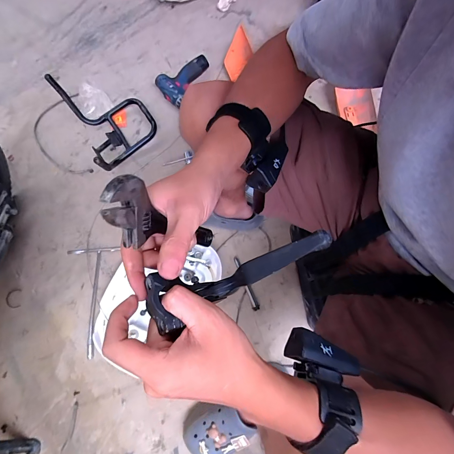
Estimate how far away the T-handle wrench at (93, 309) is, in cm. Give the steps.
Opposite edges: (71, 249), (92, 358)
Physical size parallel to the image plane ≈ 29.0 cm
Apparent size = √((92 - 71)² + (358 - 249)²) = 111 px
Focal length ≈ 280 px
Distance = focal length × physical size / apparent size = 280 × 29.0 / 111 = 73.2 cm
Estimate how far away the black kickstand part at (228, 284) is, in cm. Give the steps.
Opposite edges: (146, 289), (331, 242)
Physical size parallel to the image plane ≈ 16.0 cm
Apparent size = √((331 - 146)² + (289 - 242)²) = 191 px
Distance = focal length × physical size / apparent size = 280 × 16.0 / 191 = 23.5 cm
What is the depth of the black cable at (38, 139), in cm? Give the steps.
Opposite edges: (51, 104), (81, 175)
Physical size parallel to the image plane ≈ 24.6 cm
Apparent size = √((81 - 51)² + (175 - 104)²) = 77 px
Distance = focal length × physical size / apparent size = 280 × 24.6 / 77 = 89.5 cm
